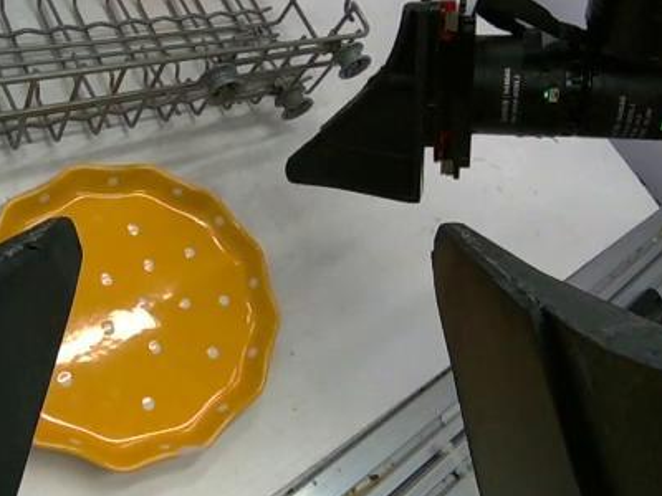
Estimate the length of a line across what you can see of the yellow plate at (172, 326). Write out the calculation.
Physical span: about 18.9 cm
Opposite edges: (103, 167), (175, 452)
Apparent span = sqrt((175 - 103)^2 + (452 - 167)^2) = 294 px
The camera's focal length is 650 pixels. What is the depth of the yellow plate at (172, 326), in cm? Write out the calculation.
Distance = focal length * physical span / apparent span = 650 * 18.9 / 294 = 41.8 cm
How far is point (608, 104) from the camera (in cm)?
32.8
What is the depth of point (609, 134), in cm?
34.3
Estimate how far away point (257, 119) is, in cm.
55.5
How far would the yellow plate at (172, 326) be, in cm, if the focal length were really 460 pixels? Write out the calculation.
Distance = focal length * physical span / apparent span = 460 * 18.9 / 294 = 29.6 cm
